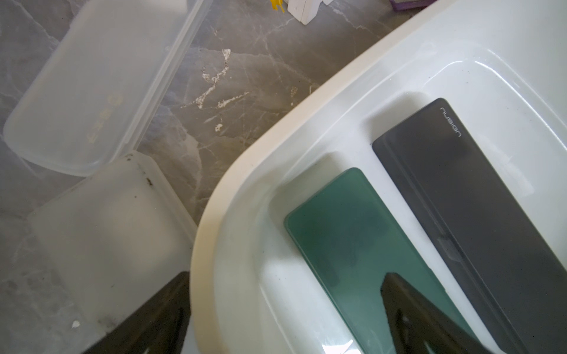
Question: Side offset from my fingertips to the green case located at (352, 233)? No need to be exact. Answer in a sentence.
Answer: It comes to 2 in to the right.

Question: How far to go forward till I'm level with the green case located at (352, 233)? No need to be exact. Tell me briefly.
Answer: 2 in in the pointing direction.

